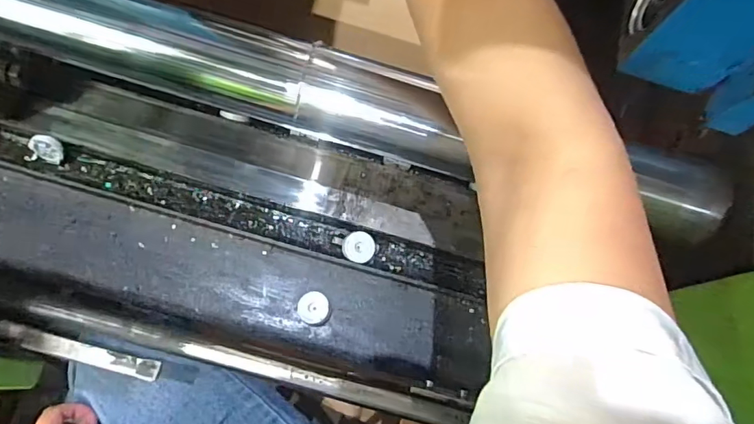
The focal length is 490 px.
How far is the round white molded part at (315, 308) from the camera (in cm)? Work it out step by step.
Edges: (314, 290), (314, 326)
Physical span ≈ 3.3 cm
Span in the image = 326 - 290 = 36 px
Distance = focal length × physical span / span in the image = 490 × 3.3 / 36 = 44.9 cm
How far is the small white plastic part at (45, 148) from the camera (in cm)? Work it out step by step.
Edges: (26, 145), (65, 153)
Physical span ≈ 3.7 cm
Span in the image = √((65 - 26)² + (153 - 145)²) = 40 px
Distance = focal length × physical span / span in the image = 490 × 3.7 / 40 = 45.3 cm
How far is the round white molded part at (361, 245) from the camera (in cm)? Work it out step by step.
Edges: (341, 247), (376, 247)
Physical span ≈ 3.4 cm
Span in the image = 376 - 341 = 35 px
Distance = focal length × physical span / span in the image = 490 × 3.4 / 35 = 47.6 cm
